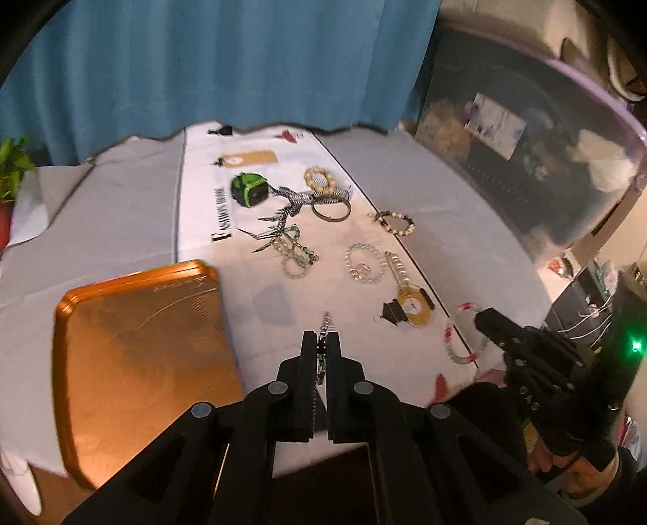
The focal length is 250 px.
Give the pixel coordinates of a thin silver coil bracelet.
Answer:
(326, 321)

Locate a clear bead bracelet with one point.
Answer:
[364, 265]

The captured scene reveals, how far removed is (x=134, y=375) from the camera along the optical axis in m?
0.19

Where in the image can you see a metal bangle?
(332, 210)

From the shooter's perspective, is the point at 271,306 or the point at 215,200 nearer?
the point at 271,306

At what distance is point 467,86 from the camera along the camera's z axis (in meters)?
0.41

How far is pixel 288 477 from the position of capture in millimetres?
169

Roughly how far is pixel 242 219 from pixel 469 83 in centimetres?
63.3

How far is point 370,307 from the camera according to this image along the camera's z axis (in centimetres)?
29.0

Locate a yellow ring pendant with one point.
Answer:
[413,309]

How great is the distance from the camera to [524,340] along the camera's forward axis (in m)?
0.14

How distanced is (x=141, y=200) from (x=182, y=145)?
20.8cm

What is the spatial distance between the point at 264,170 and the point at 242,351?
0.33 metres

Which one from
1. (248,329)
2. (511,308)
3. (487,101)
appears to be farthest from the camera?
(487,101)

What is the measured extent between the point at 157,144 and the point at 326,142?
41.5 centimetres

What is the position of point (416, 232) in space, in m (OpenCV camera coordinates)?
(0.156, -0.069, 0.389)

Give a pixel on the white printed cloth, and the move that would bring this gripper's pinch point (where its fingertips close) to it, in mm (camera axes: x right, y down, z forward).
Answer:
(202, 210), offset (-182, -132, 211)

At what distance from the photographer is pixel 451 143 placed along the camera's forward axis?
1.824 ft

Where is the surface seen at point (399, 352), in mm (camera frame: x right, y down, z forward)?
(88, 88, 262)

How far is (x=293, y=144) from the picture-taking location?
0.51 metres

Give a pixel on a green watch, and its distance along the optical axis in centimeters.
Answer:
[251, 190], 33.5 centimeters

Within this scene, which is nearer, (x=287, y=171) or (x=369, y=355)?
(x=369, y=355)

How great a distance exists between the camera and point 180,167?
404mm
